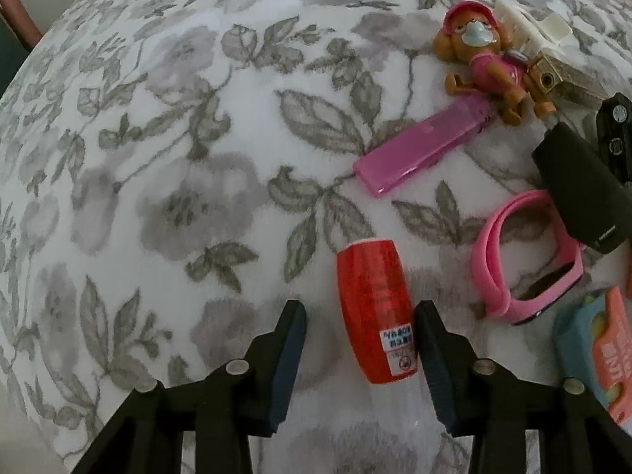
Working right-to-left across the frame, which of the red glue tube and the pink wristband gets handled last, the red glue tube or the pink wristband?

the red glue tube

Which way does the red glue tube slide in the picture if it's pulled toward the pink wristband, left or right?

right

